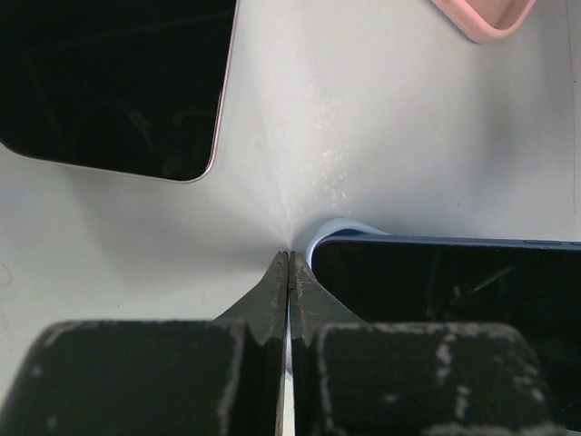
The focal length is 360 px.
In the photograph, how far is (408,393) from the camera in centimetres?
3.0

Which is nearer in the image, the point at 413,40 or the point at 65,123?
the point at 65,123

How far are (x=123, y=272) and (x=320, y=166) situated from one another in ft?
0.29

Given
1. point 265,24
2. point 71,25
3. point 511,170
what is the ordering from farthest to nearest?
point 511,170, point 265,24, point 71,25

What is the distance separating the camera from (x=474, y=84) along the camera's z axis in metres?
0.17

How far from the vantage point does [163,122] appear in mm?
123

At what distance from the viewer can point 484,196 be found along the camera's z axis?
0.18 meters

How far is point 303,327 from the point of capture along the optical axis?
76 millimetres

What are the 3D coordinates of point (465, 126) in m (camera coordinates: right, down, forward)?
(0.082, -0.045, 0.167)

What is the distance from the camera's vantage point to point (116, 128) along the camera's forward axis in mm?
120

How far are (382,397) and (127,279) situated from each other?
12.8 centimetres

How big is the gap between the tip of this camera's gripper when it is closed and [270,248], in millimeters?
10

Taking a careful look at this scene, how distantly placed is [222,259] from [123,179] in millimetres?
48

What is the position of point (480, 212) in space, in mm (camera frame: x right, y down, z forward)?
(95, -4, 179)

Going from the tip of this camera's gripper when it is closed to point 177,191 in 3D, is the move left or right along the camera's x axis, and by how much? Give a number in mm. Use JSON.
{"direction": "left", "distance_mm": 43}

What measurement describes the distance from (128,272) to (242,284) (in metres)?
0.04

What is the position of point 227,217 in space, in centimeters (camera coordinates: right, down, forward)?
(-2.7, -0.1, 14.3)

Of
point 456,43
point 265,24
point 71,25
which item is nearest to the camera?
point 71,25

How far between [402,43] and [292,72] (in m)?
0.05

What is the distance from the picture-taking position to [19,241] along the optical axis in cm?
12.3

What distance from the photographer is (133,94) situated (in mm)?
119

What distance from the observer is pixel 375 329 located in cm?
3.4

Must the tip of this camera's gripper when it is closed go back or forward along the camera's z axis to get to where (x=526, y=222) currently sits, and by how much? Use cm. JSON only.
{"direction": "forward", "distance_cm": 4.0}

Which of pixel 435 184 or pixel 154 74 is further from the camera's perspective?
pixel 435 184

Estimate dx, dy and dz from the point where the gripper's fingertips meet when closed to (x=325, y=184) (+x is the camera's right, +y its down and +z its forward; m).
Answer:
(0.015, -0.033, 0.003)

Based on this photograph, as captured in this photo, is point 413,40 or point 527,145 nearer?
point 413,40
